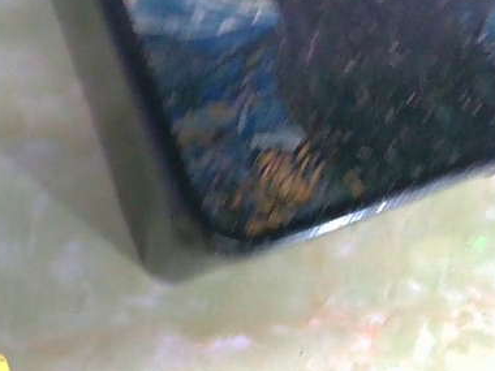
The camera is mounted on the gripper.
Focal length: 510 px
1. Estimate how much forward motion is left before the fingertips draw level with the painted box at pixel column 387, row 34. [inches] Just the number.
2.8
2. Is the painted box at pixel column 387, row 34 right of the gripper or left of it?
right
